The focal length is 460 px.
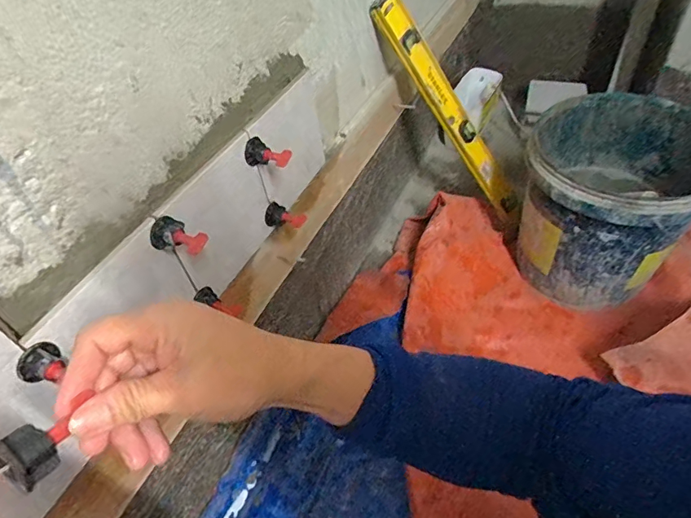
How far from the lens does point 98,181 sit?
0.38 m

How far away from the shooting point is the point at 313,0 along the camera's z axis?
1.948 ft

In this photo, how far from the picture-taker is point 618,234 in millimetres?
762

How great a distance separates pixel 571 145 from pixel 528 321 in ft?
1.31

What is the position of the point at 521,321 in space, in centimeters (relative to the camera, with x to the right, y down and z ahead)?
(36.0, 12.7, 93.1)

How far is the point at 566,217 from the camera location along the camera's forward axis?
792mm

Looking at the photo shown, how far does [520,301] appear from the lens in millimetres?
972

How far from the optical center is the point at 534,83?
4.525 feet

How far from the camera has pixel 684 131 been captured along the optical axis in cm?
87.0

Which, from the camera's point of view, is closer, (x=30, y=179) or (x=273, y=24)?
(x=30, y=179)

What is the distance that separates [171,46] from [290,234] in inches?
12.11

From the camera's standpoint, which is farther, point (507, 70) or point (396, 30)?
point (507, 70)

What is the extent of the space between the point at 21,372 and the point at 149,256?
13.7 centimetres

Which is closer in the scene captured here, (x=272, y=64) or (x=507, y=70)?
(x=272, y=64)

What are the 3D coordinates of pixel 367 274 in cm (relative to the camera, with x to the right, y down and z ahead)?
(4.8, 3.5, 100.8)

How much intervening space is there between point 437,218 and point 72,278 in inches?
29.96

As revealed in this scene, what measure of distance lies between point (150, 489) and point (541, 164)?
0.77m

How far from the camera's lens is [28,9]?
11.84 inches

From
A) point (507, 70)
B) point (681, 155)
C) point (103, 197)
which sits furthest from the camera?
point (507, 70)

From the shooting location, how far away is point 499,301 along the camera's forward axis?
96.9 centimetres

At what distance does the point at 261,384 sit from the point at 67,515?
1.065 feet

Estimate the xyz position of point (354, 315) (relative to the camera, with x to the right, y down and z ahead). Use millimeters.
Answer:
(18, 117, 946)

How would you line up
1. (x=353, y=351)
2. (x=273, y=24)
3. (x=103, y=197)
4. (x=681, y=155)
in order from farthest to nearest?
(x=681, y=155) > (x=273, y=24) > (x=103, y=197) > (x=353, y=351)
